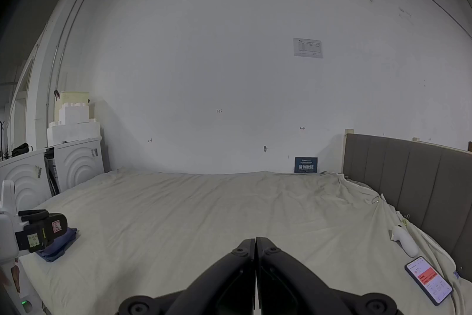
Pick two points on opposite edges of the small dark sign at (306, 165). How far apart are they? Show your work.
Physical size ≈ 17.6 cm
Edges: (294, 165), (317, 165)
Size in pixels = 317 − 294 = 23 px
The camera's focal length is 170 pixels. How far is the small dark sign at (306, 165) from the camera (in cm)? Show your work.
Distance = focal length × physical size ÷ size in pixels = 170 × 17.6 ÷ 23 = 130.1 cm
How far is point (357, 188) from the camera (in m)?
0.760
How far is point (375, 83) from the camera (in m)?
1.044
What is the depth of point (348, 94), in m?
1.089
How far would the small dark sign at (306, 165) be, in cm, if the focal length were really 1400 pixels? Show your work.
Distance = focal length × physical size ÷ size in pixels = 1400 × 17.6 ÷ 23 = 1071.3 cm
